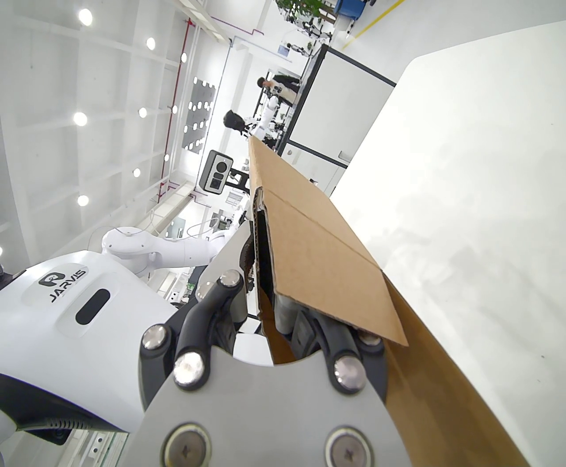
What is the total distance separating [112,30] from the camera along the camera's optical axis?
3.208 meters

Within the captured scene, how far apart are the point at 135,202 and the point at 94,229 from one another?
1256 mm

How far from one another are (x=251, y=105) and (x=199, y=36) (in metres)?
2.167

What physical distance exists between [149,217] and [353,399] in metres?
6.720

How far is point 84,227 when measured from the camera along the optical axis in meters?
4.135

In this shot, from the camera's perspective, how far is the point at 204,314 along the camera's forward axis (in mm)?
76

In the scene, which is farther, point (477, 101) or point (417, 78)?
point (417, 78)

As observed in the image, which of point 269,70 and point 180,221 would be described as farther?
point 180,221

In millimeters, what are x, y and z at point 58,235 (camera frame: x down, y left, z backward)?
(115, 3792, -3643)

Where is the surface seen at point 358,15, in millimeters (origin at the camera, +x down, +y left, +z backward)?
(-3382, -1379, -3077)

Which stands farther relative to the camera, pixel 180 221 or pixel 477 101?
pixel 180 221

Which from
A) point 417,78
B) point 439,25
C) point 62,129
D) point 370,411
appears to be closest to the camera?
point 370,411

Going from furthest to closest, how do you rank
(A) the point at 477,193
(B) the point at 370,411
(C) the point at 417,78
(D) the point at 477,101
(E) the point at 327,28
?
1. (E) the point at 327,28
2. (C) the point at 417,78
3. (D) the point at 477,101
4. (A) the point at 477,193
5. (B) the point at 370,411

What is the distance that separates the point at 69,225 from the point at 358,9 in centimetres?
617.0

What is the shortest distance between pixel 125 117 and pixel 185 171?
228.7 centimetres

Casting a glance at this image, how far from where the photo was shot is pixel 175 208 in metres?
6.068

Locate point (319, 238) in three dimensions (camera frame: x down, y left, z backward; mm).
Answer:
(5, -22, -103)

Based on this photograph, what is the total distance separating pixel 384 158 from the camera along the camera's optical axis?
1.672 feet

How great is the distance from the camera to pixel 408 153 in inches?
16.90

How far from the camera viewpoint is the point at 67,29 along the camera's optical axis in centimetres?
259.2

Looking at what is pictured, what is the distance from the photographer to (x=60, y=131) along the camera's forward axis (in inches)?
125.37

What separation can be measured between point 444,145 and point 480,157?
83mm

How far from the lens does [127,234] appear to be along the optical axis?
534mm
